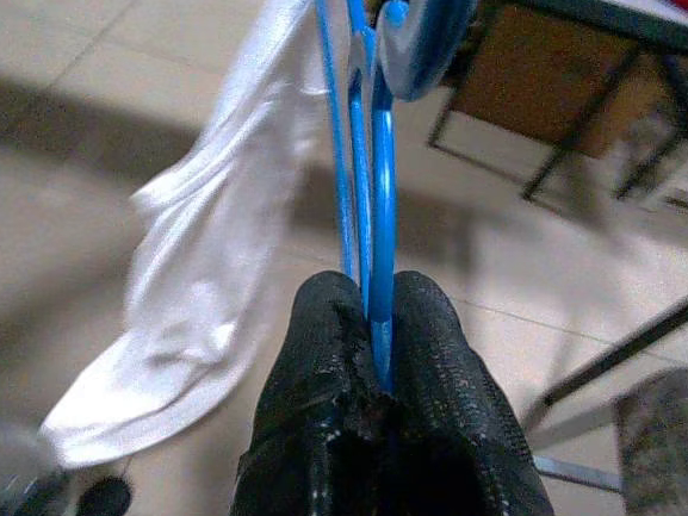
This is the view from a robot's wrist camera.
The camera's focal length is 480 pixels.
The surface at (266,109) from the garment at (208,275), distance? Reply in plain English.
~5.7 inches
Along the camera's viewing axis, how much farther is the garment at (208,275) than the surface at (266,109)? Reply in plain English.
The gap is 3.2 inches.
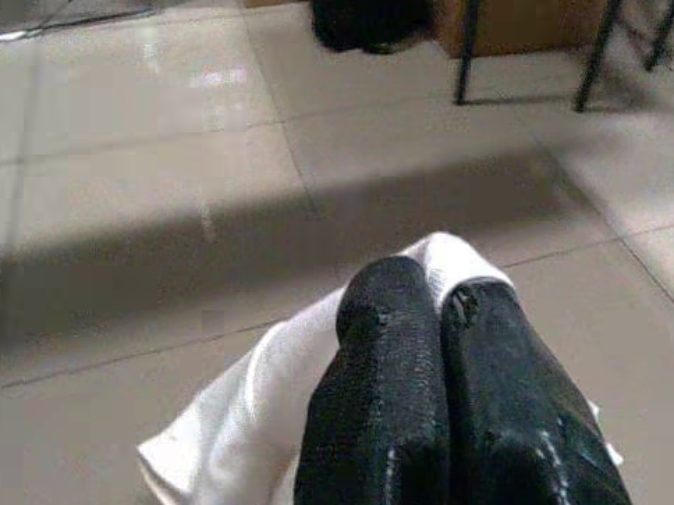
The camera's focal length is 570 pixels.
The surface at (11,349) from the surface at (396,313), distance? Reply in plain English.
~38.9 inches
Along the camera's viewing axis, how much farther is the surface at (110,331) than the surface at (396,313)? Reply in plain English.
The gap is 33.4 inches.
